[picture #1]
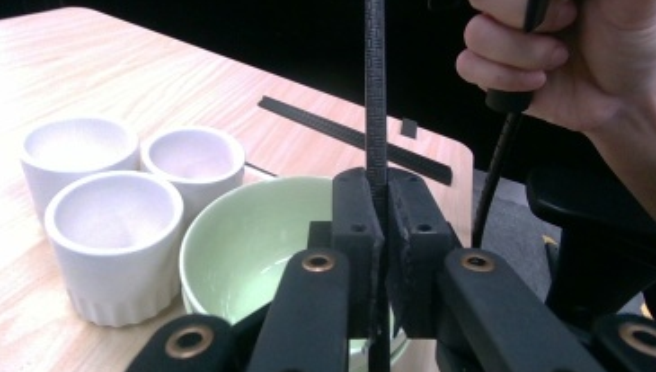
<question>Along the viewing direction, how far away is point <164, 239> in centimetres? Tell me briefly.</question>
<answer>It's 20.0 cm away.</answer>
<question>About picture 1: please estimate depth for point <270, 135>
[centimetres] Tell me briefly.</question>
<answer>That's 41.7 cm.</answer>
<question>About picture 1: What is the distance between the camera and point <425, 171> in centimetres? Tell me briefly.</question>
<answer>Around 43.0 cm.</answer>
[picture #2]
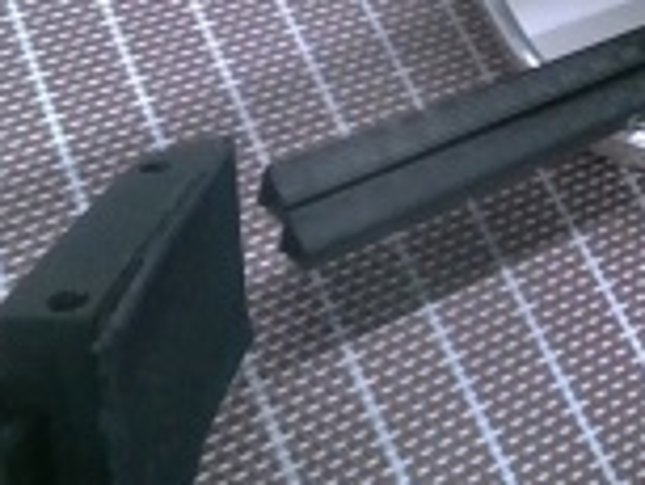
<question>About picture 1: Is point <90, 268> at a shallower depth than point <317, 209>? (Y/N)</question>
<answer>Y</answer>
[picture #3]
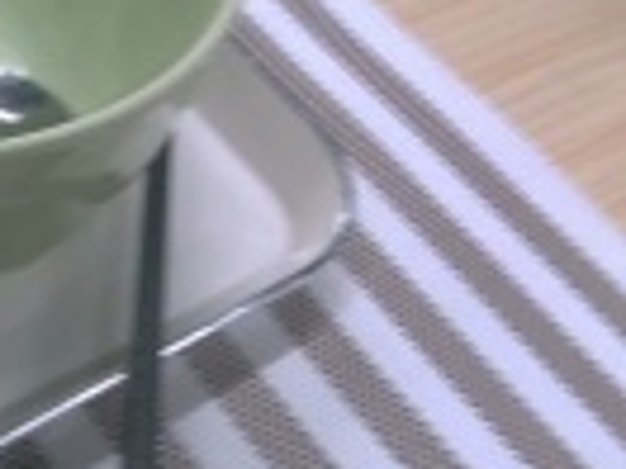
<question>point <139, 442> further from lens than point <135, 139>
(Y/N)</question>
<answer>Y</answer>
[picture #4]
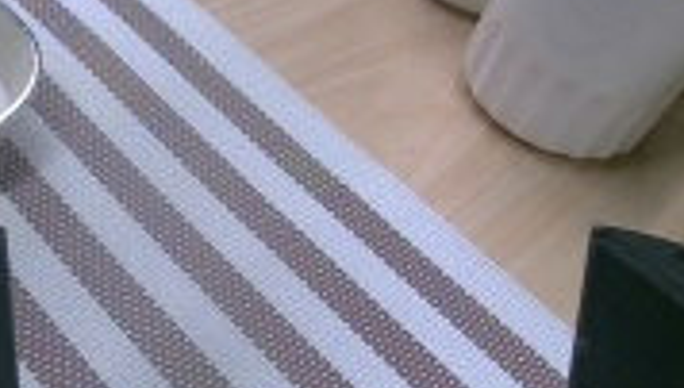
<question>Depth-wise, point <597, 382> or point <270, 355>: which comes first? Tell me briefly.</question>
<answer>Point <597, 382>, I think.</answer>
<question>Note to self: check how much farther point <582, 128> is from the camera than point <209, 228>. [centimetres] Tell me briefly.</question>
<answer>It's 4.3 cm farther away.</answer>
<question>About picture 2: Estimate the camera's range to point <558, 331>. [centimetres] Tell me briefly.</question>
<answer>It's roughly 12.9 cm from the lens.</answer>
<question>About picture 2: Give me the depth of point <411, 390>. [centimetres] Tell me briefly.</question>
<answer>Around 12.5 cm.</answer>
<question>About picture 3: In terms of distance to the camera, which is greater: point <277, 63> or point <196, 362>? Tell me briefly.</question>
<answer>That's point <277, 63>.</answer>
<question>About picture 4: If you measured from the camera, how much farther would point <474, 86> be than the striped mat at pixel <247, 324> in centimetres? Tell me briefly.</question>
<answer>Something like 7.4 cm.</answer>
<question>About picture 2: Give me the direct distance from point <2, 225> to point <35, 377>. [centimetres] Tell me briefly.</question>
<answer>Estimated: 6.5 cm.</answer>
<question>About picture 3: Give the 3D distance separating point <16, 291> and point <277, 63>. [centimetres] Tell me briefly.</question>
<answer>It comes to 9.9 cm.</answer>
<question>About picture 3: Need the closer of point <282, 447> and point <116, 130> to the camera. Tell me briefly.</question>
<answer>Point <116, 130>, it seems.</answer>
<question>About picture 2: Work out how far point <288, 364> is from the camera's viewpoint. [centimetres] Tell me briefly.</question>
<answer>About 12.5 cm from the camera.</answer>
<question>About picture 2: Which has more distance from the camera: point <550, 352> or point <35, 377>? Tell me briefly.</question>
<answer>Point <550, 352>.</answer>
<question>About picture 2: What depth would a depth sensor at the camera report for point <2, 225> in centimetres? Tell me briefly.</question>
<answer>13.0 cm.</answer>
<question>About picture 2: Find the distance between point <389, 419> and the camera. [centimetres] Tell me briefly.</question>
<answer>Point <389, 419> sits about 12.3 cm away.</answer>
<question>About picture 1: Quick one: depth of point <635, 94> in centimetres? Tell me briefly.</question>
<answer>About 19.9 cm from the camera.</answer>
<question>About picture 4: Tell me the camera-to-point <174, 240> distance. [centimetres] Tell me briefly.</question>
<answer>Looks like 20.7 cm.</answer>
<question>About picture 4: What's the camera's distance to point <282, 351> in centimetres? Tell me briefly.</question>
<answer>It's 19.5 cm away.</answer>
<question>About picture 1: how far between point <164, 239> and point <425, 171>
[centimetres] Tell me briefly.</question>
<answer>Close to 30.2 cm.</answer>
